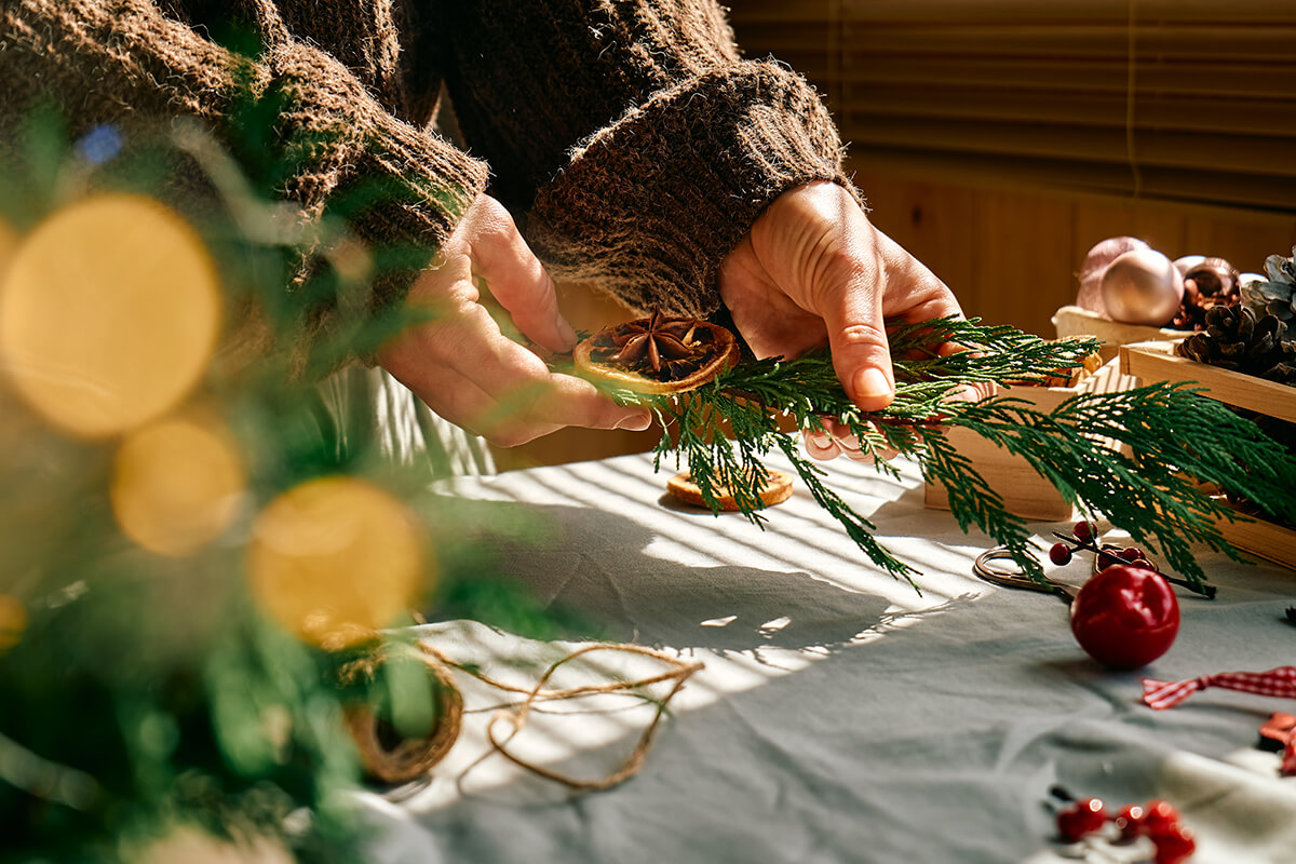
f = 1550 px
I'm curious how long the dried orange slice @ (657, 354) is.
A: 45 millimetres
B: 108 millimetres
C: 29 millimetres
D: 70 millimetres
D
Could you tell me the width of the twine spool?
A: 42 millimetres
B: 71 millimetres
A
What's the length of the vector from the dried orange slice @ (657, 354) to the twine spool @ (393, 745)?
A: 226 millimetres
B: 141 millimetres
C: 363 millimetres
A
